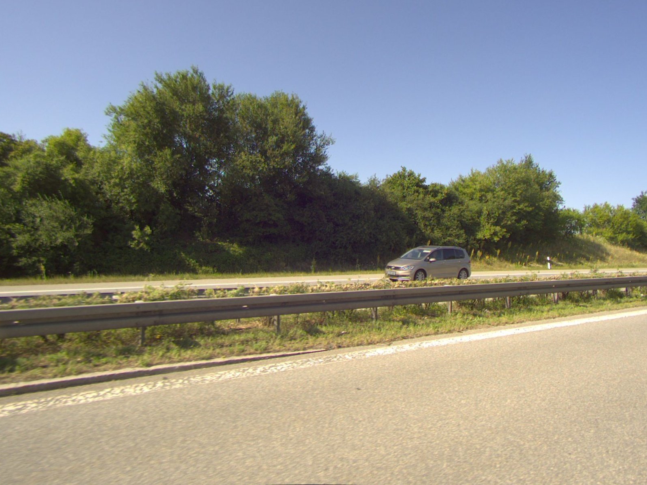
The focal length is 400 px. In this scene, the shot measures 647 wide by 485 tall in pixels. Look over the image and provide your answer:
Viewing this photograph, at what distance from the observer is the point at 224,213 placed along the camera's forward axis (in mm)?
25234

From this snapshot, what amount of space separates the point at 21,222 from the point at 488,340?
19.1 metres

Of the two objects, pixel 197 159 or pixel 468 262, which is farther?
pixel 197 159

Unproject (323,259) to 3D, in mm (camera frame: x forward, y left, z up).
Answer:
(25853, 38, -1072)

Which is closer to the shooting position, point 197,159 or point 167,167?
point 167,167

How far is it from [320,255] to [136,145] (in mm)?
12439

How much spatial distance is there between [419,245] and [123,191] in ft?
72.6

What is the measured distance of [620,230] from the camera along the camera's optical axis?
5182 cm

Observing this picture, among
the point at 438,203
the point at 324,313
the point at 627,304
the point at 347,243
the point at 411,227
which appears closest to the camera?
the point at 324,313

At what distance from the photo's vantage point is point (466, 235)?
3448cm

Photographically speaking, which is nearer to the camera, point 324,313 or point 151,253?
point 324,313

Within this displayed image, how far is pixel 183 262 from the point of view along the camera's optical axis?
68.6ft

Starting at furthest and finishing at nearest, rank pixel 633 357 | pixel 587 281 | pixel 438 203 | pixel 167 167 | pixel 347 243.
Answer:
pixel 438 203
pixel 347 243
pixel 167 167
pixel 587 281
pixel 633 357

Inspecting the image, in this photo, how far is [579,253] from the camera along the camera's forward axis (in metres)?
43.8

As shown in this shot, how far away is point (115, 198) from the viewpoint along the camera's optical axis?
20.7m

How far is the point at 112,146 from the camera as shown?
75.1ft

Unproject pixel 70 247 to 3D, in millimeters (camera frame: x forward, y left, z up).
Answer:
(17540, 11325, -192)

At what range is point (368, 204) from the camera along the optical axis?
28131mm

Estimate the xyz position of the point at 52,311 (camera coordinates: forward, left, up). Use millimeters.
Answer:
(4525, 3137, -769)

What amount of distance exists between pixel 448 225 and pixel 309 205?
13563 mm

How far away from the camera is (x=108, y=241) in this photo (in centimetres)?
1985

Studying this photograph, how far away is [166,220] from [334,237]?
34.1 ft

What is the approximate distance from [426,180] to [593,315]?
92.5 feet
